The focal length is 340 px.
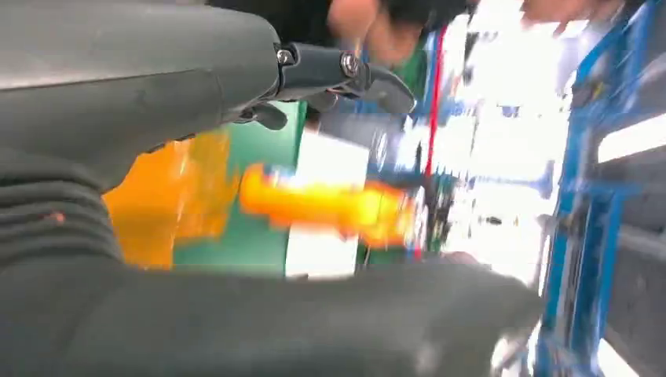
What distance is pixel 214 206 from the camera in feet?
1.785

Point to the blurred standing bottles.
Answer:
[330,204]

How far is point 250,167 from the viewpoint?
2.097 feet

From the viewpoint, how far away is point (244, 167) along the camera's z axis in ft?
2.032
